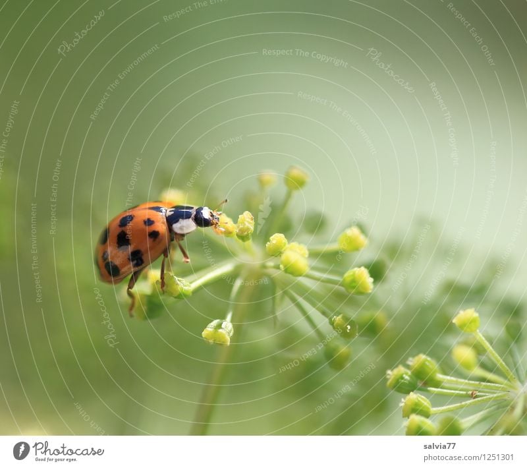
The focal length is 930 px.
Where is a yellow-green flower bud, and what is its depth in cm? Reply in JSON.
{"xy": [175, 286], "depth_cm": 4.6}
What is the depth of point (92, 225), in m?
0.05
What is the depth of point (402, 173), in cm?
5.9
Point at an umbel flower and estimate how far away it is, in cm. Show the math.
Position in the image: (275, 267)
Endpoints: (151, 271), (372, 285)
Size in the image = √((372 - 151)² + (285 - 271)²) = 221 px
True size ≈ 1.2 cm
Distance from the camera = focal length · true size / size in the image = 930 · 1.2 / 221 = 5.0 cm
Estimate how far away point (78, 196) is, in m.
0.05
